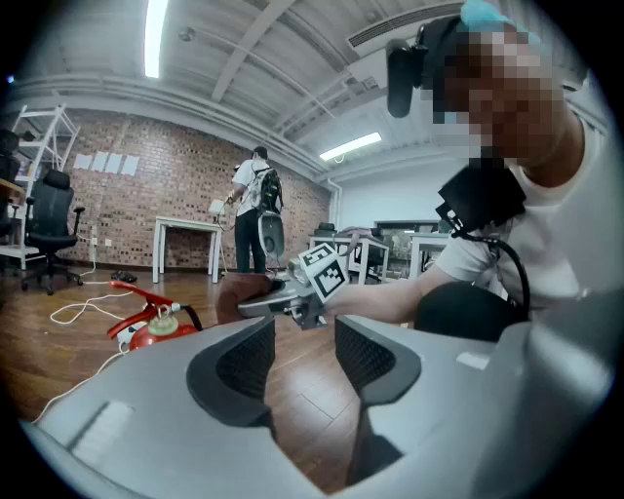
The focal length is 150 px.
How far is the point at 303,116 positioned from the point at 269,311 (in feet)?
8.77

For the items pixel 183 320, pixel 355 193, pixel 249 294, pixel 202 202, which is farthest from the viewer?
pixel 355 193

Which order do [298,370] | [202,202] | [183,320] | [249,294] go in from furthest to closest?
[202,202] → [183,320] → [298,370] → [249,294]

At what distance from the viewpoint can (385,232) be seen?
3108 mm

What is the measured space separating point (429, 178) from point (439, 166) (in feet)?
1.20

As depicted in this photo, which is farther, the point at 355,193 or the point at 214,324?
the point at 355,193

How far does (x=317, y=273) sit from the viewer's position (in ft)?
0.73

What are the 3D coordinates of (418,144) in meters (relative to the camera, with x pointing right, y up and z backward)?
(2.099, 2.036, -2.146)

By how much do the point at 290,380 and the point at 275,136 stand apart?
297.8 centimetres

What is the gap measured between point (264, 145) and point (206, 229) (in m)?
1.89

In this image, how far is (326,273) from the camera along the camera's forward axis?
0.750 feet

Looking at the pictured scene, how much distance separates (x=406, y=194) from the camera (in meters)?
2.70

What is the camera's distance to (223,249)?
2082 mm

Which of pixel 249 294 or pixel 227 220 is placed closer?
pixel 249 294

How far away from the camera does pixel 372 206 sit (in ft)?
10.35

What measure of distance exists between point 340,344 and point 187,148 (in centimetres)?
278.4

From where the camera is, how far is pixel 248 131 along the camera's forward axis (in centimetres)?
186.9

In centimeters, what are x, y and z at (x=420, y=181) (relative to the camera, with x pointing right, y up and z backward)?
(226.2, 138.5, -248.9)

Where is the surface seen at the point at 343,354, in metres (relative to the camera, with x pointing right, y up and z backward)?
(0.022, -0.073, -0.088)

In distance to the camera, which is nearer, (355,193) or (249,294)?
(249,294)

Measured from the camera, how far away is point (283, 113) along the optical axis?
188.2 cm

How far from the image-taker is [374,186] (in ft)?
10.23

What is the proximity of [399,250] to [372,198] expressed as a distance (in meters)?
1.33
